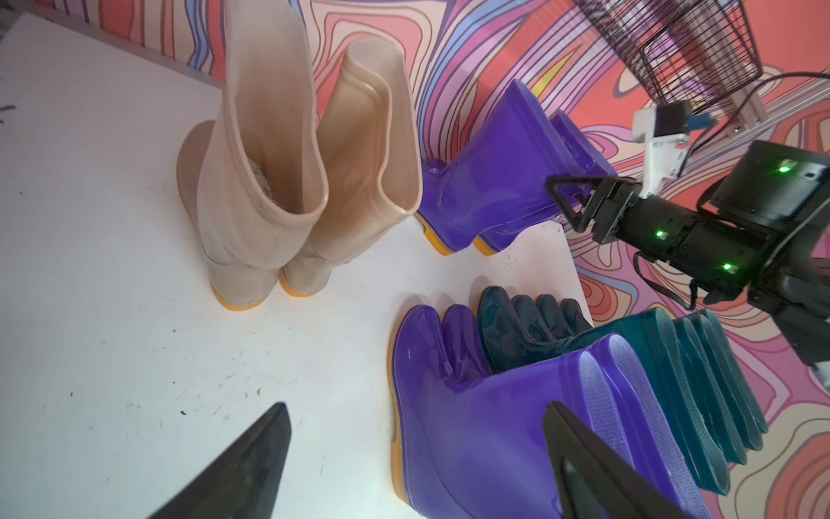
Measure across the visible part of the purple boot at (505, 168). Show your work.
Physical span ≈ 26.4 cm
Edges: (429, 240), (551, 125)
Span in the image = √((551 - 429)² + (240 - 125)²) = 168 px
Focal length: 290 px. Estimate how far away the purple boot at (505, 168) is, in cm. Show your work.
Distance = focal length · physical span / span in the image = 290 · 26.4 / 168 = 45.6 cm
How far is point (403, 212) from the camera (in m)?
0.18
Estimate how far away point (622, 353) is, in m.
0.28
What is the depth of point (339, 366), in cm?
39.0
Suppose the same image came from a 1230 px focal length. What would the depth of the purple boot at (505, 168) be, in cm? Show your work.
Distance = focal length · physical span / span in the image = 1230 · 26.4 / 168 = 193.3 cm
